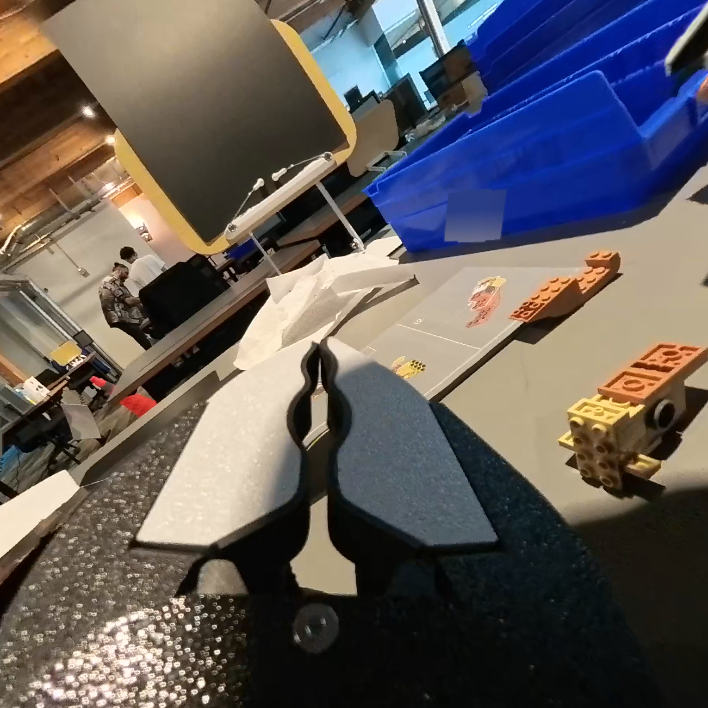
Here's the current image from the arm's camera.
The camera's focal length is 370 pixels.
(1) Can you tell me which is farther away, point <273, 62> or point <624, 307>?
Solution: It would be point <273, 62>.
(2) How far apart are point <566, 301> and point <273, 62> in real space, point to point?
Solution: About 610 mm.
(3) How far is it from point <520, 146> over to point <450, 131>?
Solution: My estimate is 272 mm.
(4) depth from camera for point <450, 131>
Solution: Looks like 557 mm.
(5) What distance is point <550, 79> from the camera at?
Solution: About 470 mm.
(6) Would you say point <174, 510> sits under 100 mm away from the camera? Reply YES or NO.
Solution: YES
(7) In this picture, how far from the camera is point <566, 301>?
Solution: Looks like 245 mm.
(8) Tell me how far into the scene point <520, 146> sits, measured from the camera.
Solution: It's roughly 326 mm from the lens.
